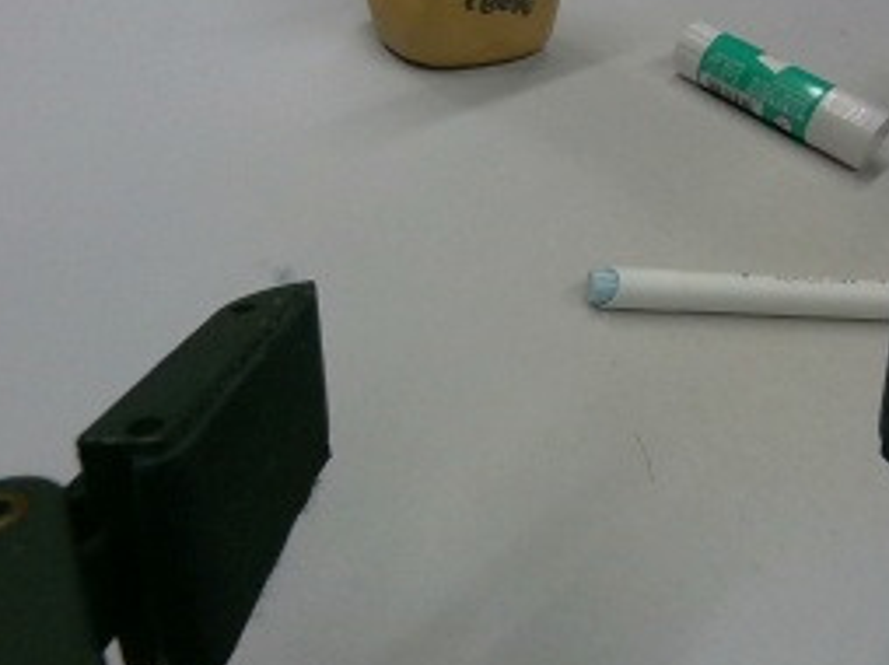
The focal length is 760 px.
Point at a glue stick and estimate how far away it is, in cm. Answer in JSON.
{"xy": [838, 120], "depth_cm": 30.4}
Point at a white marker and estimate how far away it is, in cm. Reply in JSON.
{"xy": [624, 288], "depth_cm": 22.5}
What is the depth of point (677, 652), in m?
0.16
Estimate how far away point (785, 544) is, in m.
0.18
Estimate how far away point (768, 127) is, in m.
0.33
